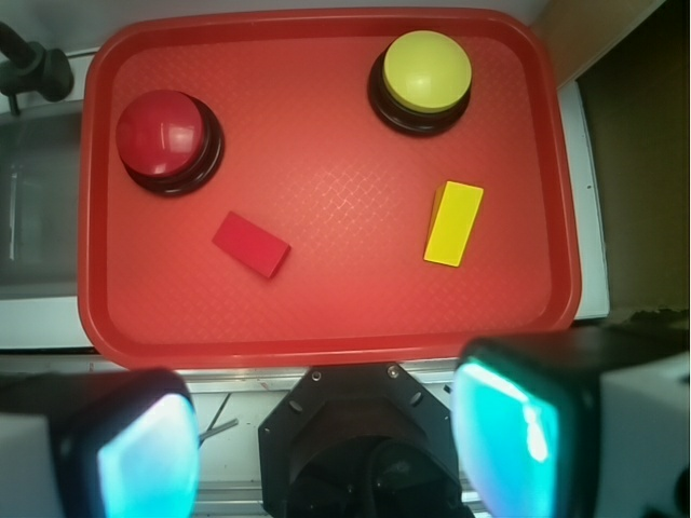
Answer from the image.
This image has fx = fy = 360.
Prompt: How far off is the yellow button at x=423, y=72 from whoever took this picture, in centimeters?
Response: around 30.5 centimeters

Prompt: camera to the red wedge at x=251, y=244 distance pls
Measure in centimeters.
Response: around 31.2 centimeters

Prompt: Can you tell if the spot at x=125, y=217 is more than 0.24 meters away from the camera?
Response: yep

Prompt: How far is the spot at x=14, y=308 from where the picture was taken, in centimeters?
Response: around 32.9 centimeters

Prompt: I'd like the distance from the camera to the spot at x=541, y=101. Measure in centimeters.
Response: around 33.0 centimeters

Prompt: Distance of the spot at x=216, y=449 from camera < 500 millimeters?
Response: yep

